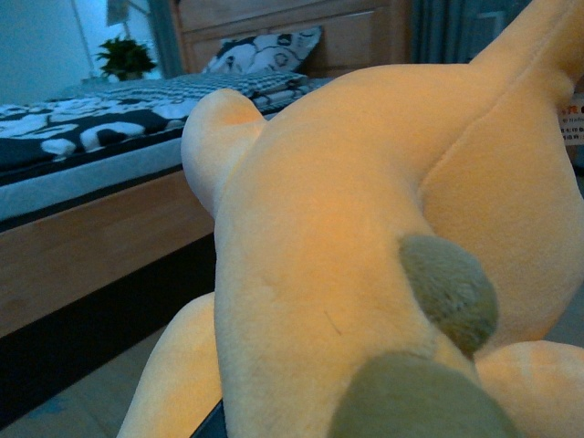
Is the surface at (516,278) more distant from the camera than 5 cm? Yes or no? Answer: Yes.
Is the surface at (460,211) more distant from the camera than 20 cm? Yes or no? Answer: No.
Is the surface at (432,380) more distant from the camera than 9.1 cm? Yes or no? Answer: No.
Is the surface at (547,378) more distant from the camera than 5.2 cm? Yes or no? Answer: Yes.
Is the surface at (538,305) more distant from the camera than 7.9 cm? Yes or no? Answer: Yes.
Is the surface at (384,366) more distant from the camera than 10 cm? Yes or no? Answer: No.
